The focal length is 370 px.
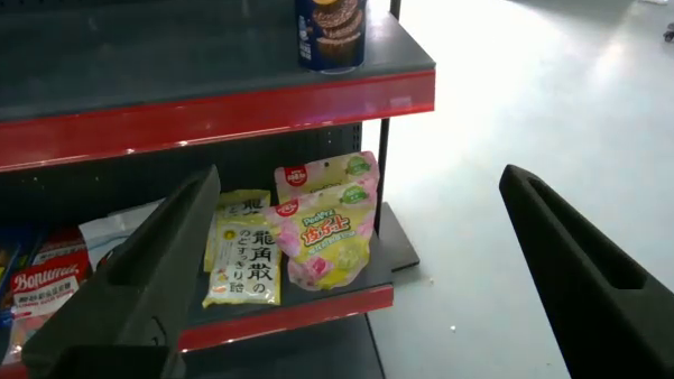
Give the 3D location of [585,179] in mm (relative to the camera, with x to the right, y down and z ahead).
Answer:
(1171, -45, 1732)

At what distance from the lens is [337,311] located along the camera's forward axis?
2.261 ft

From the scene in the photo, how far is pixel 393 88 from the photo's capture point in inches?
14.64

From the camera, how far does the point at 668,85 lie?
7.510 ft

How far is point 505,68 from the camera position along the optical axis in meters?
2.368

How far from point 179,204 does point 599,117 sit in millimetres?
2503

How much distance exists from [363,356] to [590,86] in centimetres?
221.0

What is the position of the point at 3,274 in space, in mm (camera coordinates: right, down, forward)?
(-612, 155, 650)

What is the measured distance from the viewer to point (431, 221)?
5.018ft

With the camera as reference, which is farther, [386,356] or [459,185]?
[459,185]

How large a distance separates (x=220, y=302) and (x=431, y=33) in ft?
8.534

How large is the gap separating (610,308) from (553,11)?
370.1 centimetres

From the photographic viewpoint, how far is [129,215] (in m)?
0.710

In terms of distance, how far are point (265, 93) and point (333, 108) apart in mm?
68

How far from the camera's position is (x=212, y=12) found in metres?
0.487

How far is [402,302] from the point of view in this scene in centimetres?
127.2

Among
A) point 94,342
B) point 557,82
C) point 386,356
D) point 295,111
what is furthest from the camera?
point 557,82

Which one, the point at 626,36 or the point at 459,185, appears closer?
the point at 459,185

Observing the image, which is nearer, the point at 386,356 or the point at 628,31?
the point at 386,356

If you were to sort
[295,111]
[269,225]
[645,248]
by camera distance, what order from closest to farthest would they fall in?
1. [295,111]
2. [269,225]
3. [645,248]

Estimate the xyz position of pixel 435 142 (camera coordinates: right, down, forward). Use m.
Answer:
(0.501, -0.236, 1.873)

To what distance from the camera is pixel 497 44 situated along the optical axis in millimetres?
2603

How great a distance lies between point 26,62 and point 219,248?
16.65 inches
